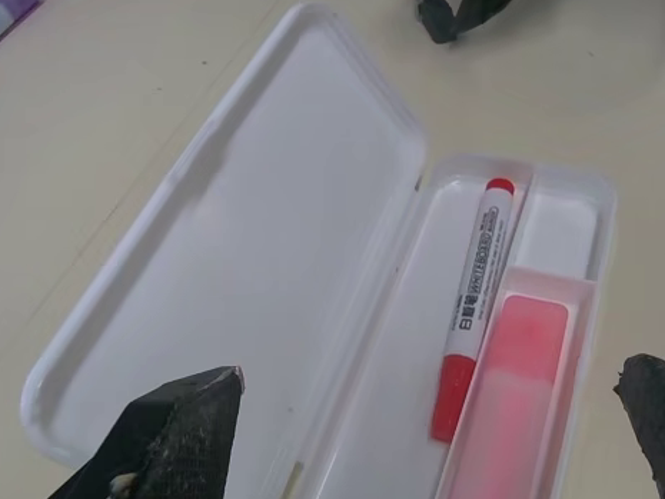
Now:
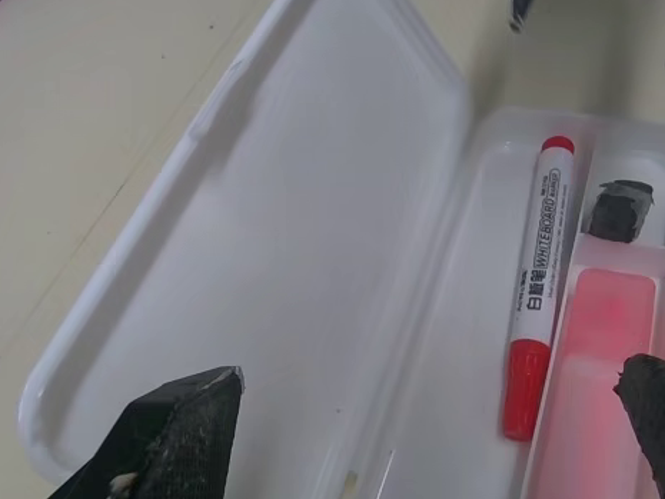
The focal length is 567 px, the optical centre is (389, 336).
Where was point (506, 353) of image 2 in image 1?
[440, 366]
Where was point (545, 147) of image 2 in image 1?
[489, 188]
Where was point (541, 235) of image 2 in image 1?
[476, 265]
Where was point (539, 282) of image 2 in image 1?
[471, 306]
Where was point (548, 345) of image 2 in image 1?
[474, 360]
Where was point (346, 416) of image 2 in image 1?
[297, 415]
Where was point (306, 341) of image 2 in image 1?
[264, 349]
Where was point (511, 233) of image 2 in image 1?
[453, 262]
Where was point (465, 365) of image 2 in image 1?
[404, 375]
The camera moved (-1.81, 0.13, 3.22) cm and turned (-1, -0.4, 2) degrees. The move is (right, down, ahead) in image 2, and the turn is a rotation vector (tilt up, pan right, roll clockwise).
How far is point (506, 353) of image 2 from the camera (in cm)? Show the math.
In image 1: (440, 366)
Lens distortion: small
Without the rotation = (440, 366) rotated by (1, 0.4, -2) degrees = (445, 354)
Disparity in x = 445 - 506 = -61 px
Pixels from centre = 445 - 389 = 56 px
Depth = (focal length · move right - pixels from centre · move ahead) / disparity = (567 · (-1.81) - 56 · 3.22) / (-61) = (-1026.27 - 180.32) / (-61) = -1206.59 / (-61) = 19.8 cm
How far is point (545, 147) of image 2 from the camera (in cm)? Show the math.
In image 1: (489, 188)
Lens distortion: small
Without the rotation = (489, 188) rotated by (1, 0.4, -2) degrees = (488, 174)
Disparity in x = 488 - 545 = -57 px
Pixels from centre = 488 - 389 = 99 px
Depth = (focal length · move right - pixels from centre · move ahead) / disparity = (567 · (-1.81) - 99 · 3.22) / (-57) = (-1026.27 - 318.78) / (-57) = -1345.05 / (-57) = 23.6 cm
